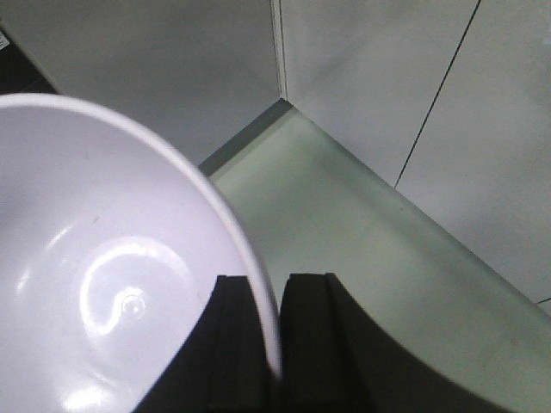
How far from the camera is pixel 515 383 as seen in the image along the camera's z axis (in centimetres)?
101.0

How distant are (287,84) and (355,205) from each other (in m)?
0.393

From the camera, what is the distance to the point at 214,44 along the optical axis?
0.903 meters

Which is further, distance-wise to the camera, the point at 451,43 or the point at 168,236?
the point at 451,43

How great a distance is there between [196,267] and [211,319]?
0.058 meters

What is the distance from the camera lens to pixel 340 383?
0.242 ft

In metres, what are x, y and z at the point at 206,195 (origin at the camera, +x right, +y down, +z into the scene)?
(-0.015, 0.001, 0.094)

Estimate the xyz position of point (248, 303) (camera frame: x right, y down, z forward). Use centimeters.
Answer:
(-0.6, 2.5, 9.5)

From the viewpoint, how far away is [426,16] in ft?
2.156

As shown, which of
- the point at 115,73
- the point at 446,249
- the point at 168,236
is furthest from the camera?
the point at 446,249

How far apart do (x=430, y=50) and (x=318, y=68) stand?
344 millimetres

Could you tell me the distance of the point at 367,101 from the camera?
0.935 meters

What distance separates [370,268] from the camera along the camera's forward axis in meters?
1.152

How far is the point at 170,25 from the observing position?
78.9 centimetres

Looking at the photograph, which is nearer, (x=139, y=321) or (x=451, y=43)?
(x=139, y=321)

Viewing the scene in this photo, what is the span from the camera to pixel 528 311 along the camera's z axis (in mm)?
1079

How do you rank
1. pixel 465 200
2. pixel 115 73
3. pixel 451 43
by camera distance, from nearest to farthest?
pixel 451 43 < pixel 115 73 < pixel 465 200

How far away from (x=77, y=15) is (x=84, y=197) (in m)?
0.619

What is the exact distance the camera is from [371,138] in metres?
1.032

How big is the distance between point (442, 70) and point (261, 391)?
0.734 meters

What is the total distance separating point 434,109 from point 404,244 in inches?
19.38

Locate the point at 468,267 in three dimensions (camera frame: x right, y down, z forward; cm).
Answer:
(51.8, 20.0, 113.7)

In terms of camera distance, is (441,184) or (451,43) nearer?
(451,43)
